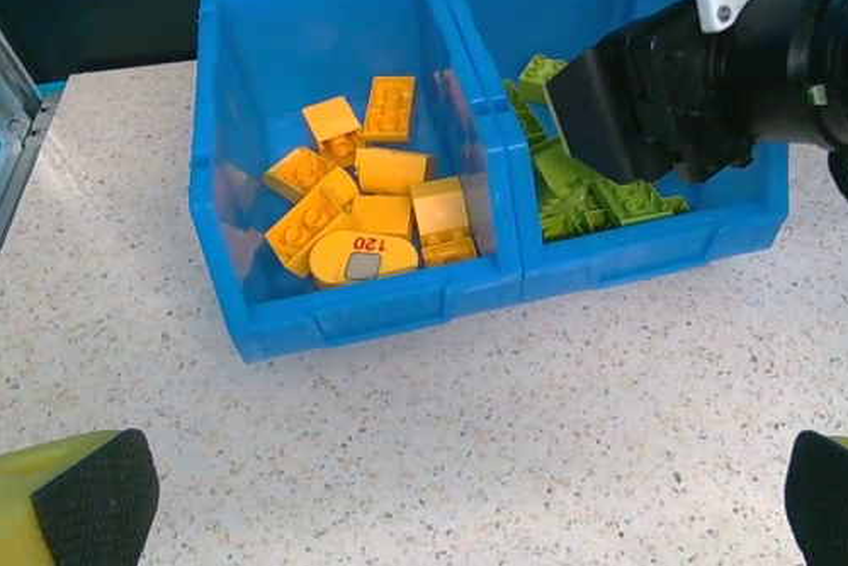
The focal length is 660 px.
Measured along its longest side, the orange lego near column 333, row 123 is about 4.7 centimeters.
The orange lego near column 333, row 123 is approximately 3.1 centimeters in width.
